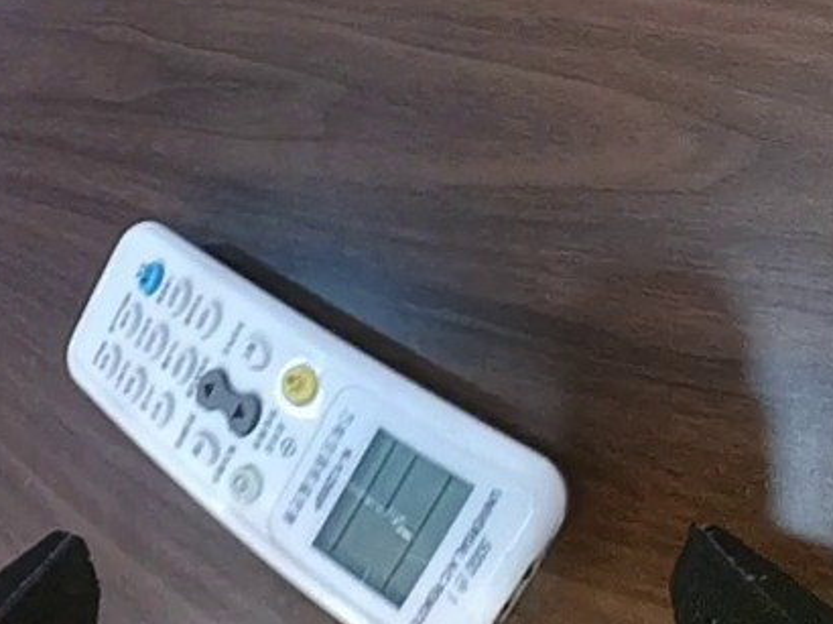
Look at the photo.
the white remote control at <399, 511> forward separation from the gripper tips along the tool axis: 0.03 m
